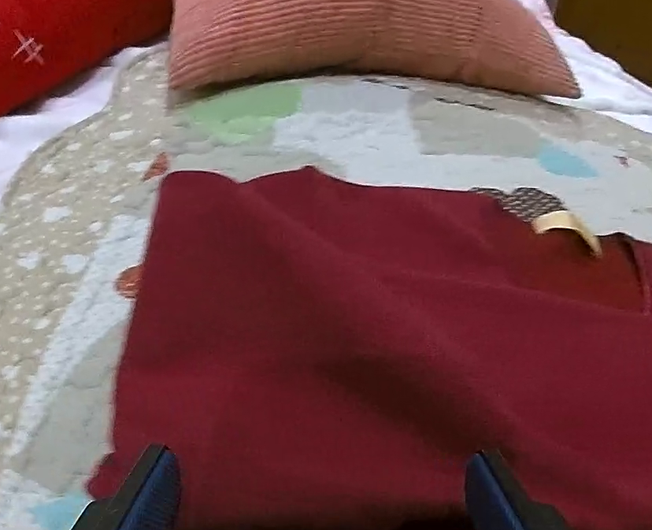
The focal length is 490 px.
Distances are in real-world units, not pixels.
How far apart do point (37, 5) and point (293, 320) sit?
397mm

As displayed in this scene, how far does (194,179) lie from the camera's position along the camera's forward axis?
0.196 meters

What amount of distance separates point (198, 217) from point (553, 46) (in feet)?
1.439

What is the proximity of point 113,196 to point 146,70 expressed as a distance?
0.669 feet

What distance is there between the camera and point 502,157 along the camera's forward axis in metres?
0.341

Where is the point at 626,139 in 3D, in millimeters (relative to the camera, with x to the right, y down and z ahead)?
(331, -152, 455)

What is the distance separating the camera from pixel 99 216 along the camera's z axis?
0.246m

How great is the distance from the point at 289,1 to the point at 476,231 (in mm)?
234

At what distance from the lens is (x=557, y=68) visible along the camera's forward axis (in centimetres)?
43.9

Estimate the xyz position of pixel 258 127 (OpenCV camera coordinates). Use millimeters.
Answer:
(-47, -98, 332)

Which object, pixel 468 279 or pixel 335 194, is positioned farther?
pixel 335 194

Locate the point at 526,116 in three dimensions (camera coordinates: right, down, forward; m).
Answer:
(0.190, -0.147, 0.424)

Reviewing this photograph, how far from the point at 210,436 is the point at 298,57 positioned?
1.057 feet

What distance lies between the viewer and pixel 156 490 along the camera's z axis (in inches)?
3.56

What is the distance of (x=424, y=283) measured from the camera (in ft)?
0.664

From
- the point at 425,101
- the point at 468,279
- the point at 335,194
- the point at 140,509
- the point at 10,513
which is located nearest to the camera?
the point at 140,509

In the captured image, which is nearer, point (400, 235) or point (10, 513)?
point (10, 513)

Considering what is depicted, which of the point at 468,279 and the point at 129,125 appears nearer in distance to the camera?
the point at 468,279

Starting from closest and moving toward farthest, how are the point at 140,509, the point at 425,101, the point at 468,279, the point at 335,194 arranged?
1. the point at 140,509
2. the point at 468,279
3. the point at 335,194
4. the point at 425,101

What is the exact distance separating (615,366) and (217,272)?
0.575ft

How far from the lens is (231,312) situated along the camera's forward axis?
0.166 metres

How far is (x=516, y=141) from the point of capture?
1.202 ft

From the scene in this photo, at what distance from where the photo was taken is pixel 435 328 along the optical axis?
178 mm
